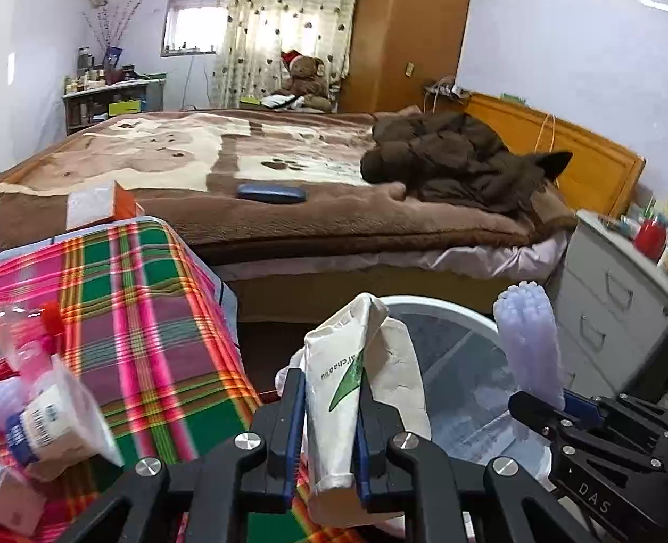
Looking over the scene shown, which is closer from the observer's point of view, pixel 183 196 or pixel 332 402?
pixel 332 402

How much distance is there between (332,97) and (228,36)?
968mm

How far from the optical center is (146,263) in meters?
0.313

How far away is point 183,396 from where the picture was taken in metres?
0.198

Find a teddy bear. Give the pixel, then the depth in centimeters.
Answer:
(306, 79), 219.8 centimeters

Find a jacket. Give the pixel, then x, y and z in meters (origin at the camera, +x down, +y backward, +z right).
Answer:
[456, 161], at (-0.298, -0.802, 0.326)

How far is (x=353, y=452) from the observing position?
3.30 inches

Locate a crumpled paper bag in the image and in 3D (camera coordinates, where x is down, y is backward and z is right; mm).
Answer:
(356, 386), at (36, -99, 7)

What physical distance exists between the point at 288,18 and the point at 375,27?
2.477 feet

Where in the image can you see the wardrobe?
[409, 17]

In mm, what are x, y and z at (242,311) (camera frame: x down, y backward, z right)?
(74, -601, -173)

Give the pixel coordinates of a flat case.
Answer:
[270,192]

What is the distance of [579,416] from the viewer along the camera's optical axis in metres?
0.149

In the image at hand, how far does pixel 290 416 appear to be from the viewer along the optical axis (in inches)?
3.48

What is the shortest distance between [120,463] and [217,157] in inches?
34.87

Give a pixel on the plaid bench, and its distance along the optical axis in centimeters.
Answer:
[143,311], 25.8 centimeters

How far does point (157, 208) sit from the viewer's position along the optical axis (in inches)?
20.70

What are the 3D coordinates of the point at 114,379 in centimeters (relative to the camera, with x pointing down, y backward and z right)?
(7.7, -19.4, -16.2)

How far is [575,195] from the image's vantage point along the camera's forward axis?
990 mm

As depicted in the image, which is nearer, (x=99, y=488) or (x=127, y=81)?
(x=99, y=488)

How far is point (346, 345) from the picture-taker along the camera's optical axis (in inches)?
4.52

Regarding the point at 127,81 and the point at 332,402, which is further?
the point at 127,81

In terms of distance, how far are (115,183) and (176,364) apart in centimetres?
32.7
